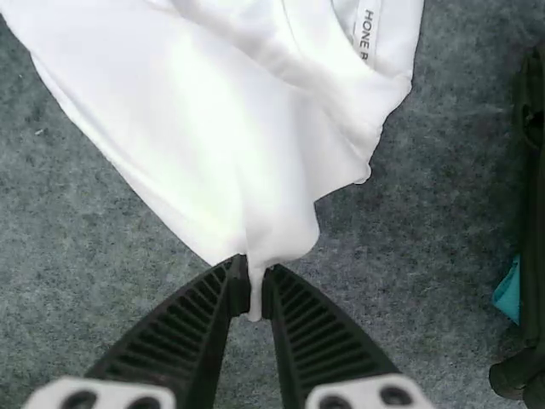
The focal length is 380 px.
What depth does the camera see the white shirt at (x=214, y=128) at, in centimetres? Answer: 14.4
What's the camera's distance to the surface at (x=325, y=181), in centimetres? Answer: 15.3
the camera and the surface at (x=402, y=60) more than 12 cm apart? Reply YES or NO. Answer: YES.
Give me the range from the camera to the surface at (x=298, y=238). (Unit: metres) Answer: 0.145
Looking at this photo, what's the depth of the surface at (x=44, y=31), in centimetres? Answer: 13.9
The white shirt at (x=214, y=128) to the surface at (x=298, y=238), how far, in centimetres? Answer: 5.2
